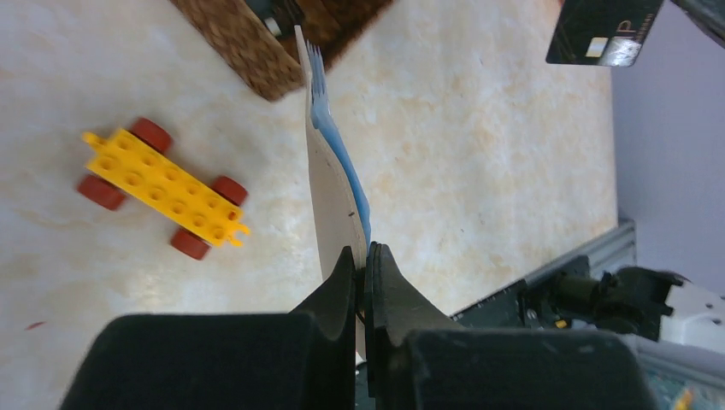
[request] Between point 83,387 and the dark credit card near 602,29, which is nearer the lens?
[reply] point 83,387
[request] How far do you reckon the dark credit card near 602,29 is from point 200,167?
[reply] 28.2cm
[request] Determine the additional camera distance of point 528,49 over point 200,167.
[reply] 24.0cm
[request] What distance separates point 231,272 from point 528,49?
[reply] 49.1cm
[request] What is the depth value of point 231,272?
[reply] 29.9cm
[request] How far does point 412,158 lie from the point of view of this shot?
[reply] 40.4cm
